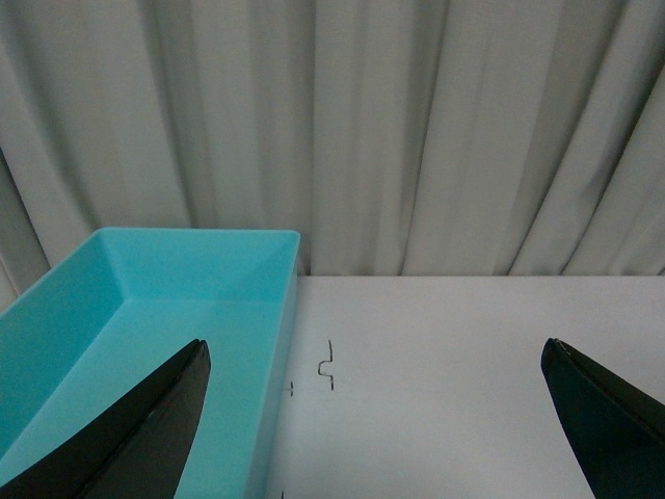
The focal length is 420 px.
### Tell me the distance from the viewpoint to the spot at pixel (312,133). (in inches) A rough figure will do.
Estimated at 18 inches.

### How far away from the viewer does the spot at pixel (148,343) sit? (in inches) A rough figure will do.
18 inches from the camera.

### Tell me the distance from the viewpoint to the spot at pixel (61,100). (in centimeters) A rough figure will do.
Close to 44 centimeters.

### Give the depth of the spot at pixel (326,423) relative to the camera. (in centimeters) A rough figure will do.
That's 38 centimeters.

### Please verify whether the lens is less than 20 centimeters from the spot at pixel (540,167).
Nope.

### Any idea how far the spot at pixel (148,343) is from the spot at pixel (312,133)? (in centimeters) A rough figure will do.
30 centimeters

